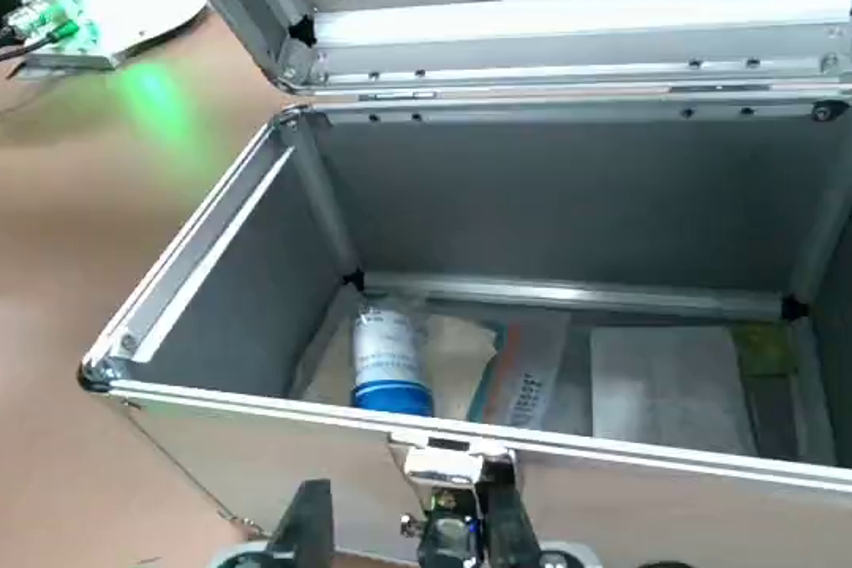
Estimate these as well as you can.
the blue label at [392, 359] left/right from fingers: 1.5 cm left
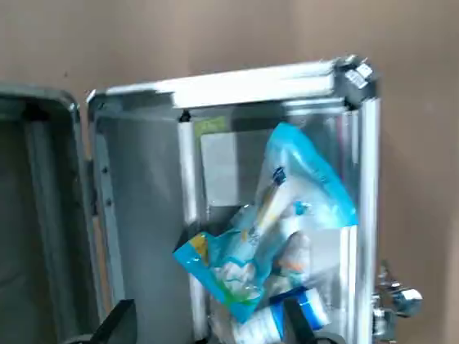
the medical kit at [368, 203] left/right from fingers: 7.2 cm right
